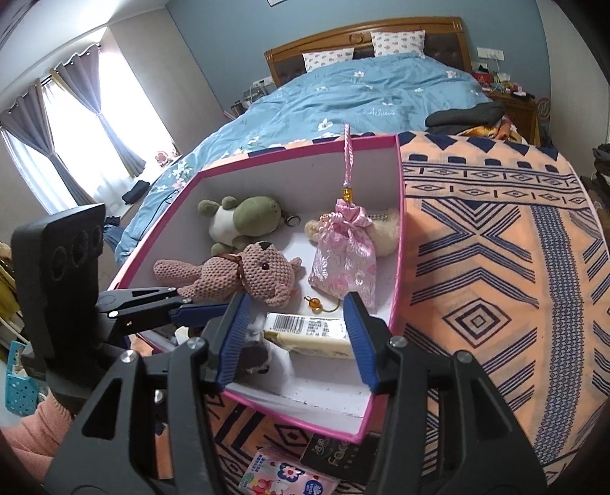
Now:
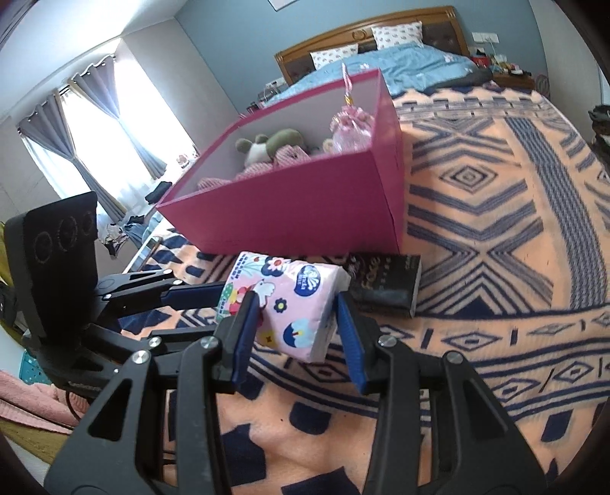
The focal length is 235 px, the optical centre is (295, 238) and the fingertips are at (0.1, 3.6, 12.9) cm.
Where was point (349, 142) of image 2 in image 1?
[339, 258]
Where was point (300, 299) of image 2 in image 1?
out of view
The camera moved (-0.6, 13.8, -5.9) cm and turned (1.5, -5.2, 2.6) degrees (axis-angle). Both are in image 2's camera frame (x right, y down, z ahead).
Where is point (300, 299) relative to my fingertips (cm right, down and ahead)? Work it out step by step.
Same point in image 1: out of view, so can't triangulate
Depth ≈ 11.3 cm
Right of the camera = (x - centre x) * depth / focal length = (300 - 295) * 11.3 / 235 = 0.2 cm
Down from the camera = (y - centre y) * depth / focal length = (299 - 238) * 11.3 / 235 = 2.9 cm
From the fingertips = (right, down, depth) - fingertips = (0.2, 2.9, 11.3) - (0.1, 3.6, 12.9) = (0.1, -0.7, -1.6) cm
Would the fingertips close on that exact spot? maybe
